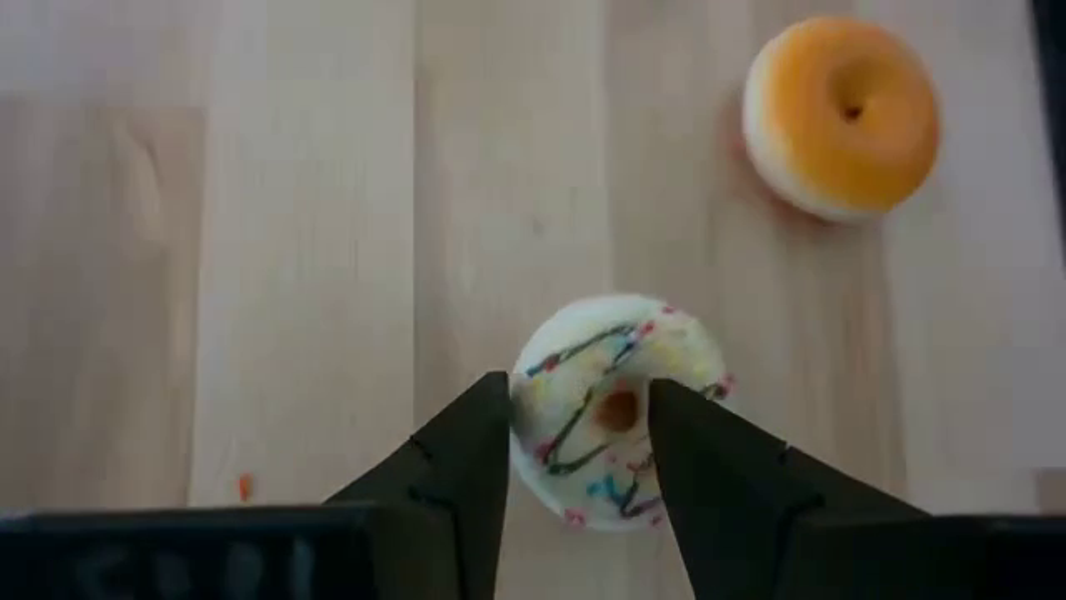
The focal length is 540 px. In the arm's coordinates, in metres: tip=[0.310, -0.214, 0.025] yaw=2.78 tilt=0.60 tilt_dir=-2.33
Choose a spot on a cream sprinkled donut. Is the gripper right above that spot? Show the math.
Cream sprinkled donut: at (617, 405)
Spot straight below the gripper: (582, 399)
Error right in the image ~ 0.008 m
Error up in the image ~ -0.001 m
Image right, in the arm's axes = (cos(yaw), sin(yaw)) = (cos(2.78), sin(2.78)) = (-0.935, 0.354)
Image up, in the arm's axes = (-sin(yaw), cos(yaw)) = (-0.354, -0.935)
Move = error right * image right + error up * image up = 0.008 * (-0.935, 0.354) + (-0.001) * (-0.354, -0.935) = (-0.007, 0.004) m
Target = tip + move = (0.310, -0.214) + (-0.007, 0.004) = (0.303, -0.210) m
Length of the move = sqrt((-0.007)**2 + 0.004**2) = 0.008 m
Lined up (within 0.02 m)? 0.008 < 0.02, so yes
